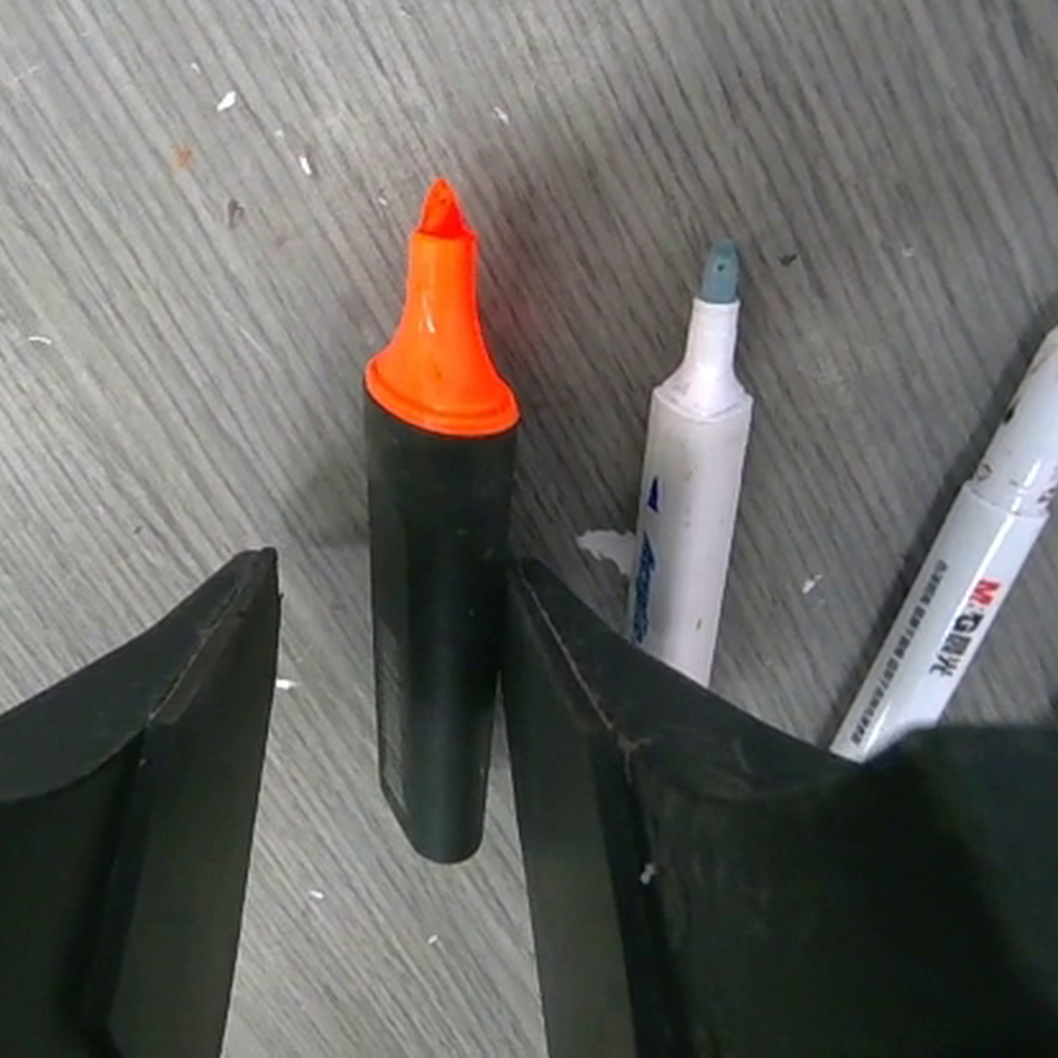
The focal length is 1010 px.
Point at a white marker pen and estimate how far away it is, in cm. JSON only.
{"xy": [1003, 509], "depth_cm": 12.2}
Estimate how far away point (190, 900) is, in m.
0.090
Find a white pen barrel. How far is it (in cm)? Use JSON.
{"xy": [980, 553], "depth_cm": 12.4}
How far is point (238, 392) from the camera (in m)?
0.151
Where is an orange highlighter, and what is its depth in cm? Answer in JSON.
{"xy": [440, 412], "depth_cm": 12.0}
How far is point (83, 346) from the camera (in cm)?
15.5
